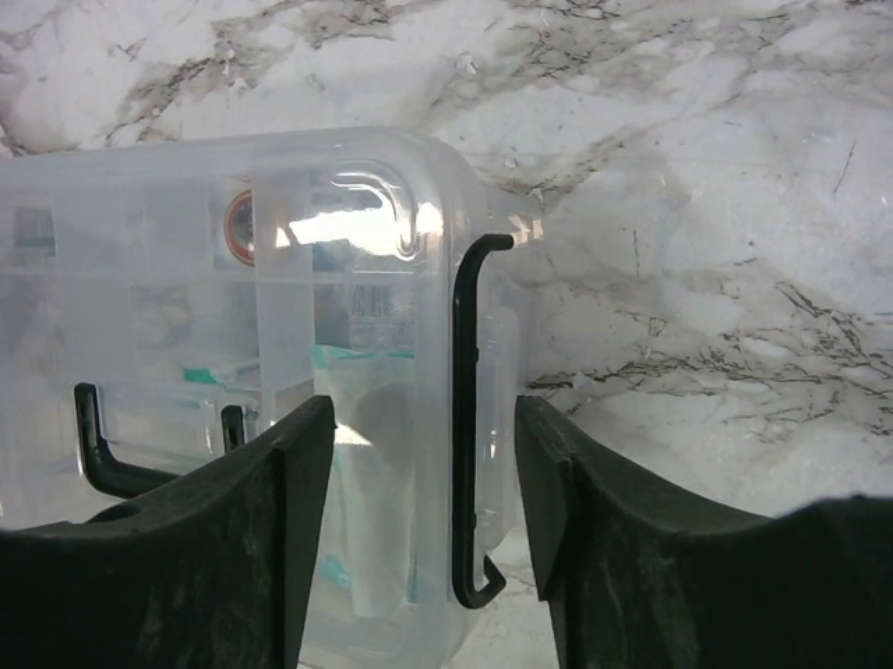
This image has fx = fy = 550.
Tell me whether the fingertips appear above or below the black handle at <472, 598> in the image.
above

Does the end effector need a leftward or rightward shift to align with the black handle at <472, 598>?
right

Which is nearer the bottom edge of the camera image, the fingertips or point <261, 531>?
point <261, 531>

